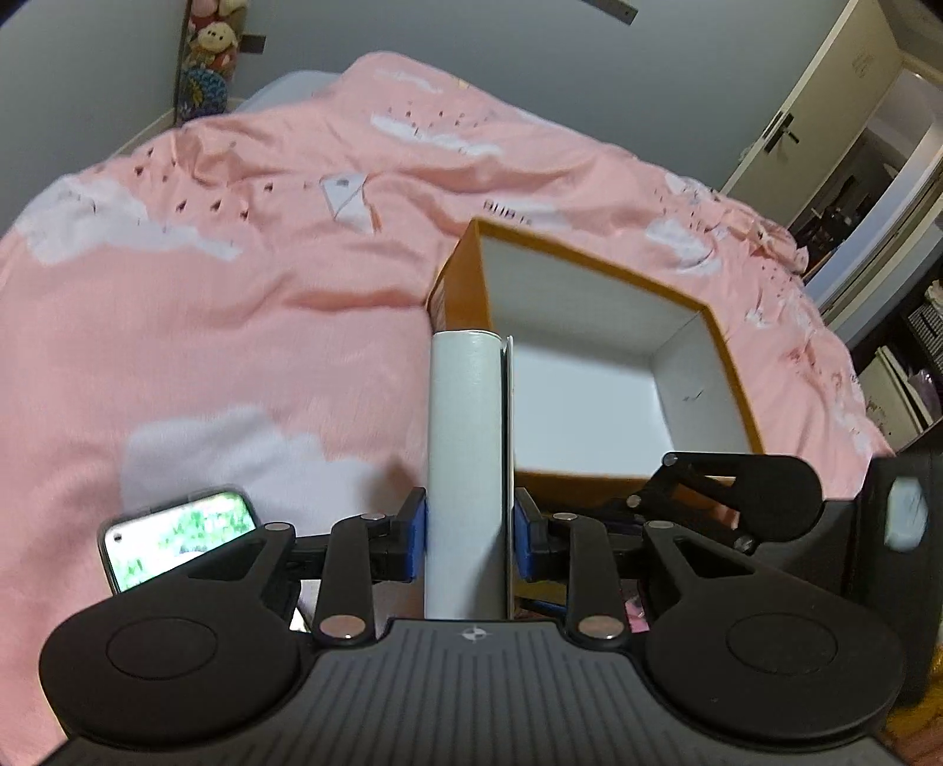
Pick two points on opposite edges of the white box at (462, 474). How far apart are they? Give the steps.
True size ≈ 2.7 cm
Edges: (427, 474), (512, 476)
Apparent size = √((512 - 427)² + (476 - 474)²) = 85 px
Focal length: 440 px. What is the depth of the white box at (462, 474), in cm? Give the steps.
Distance from the camera = focal length · true size / apparent size = 440 · 2.7 / 85 = 14.0 cm
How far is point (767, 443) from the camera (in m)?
0.415
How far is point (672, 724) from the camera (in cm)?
3.9
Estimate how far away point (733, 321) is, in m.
0.715
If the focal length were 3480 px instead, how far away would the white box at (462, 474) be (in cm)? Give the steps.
Distance from the camera = focal length · true size / apparent size = 3480 · 2.7 / 85 = 110.5 cm
